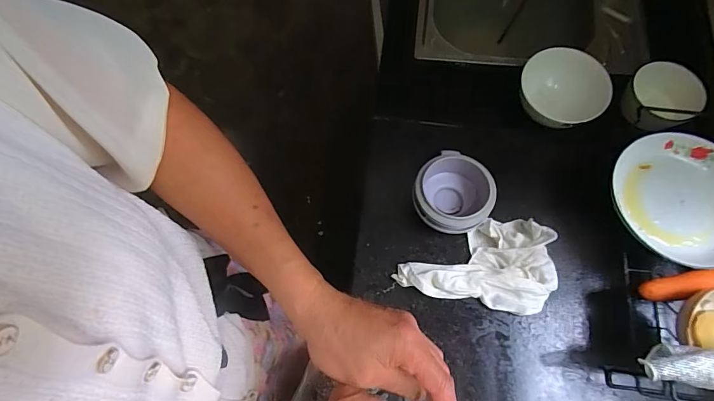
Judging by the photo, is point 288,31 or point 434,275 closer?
point 434,275

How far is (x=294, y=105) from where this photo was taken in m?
1.575

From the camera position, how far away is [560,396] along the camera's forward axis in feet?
1.706

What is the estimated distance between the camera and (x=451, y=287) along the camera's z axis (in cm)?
55.6

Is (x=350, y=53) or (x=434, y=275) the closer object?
(x=434, y=275)

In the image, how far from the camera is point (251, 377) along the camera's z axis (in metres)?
0.383

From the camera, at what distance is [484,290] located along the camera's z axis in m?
0.552

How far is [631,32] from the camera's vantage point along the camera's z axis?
70.4 cm

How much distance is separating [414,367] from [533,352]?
33.4 centimetres

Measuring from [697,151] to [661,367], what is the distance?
0.310 metres

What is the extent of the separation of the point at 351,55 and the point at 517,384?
126.8 centimetres

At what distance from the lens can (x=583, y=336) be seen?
0.542 metres

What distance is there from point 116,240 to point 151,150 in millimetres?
89

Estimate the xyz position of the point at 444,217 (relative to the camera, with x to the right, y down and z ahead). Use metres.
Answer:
(0.123, 0.025, 0.552)

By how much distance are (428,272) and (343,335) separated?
11.57 inches

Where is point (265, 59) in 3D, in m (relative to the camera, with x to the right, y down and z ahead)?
(-0.378, -0.583, 1.613)

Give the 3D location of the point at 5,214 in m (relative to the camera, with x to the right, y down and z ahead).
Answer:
(-0.161, 0.007, 0.179)

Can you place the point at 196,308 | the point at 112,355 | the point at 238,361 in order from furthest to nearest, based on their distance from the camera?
1. the point at 238,361
2. the point at 196,308
3. the point at 112,355

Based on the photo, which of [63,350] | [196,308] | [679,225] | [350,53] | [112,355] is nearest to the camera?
[63,350]

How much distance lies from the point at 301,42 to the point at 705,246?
1.432 metres

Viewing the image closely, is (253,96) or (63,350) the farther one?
(253,96)

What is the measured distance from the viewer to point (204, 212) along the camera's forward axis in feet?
1.040

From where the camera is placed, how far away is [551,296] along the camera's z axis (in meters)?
0.558
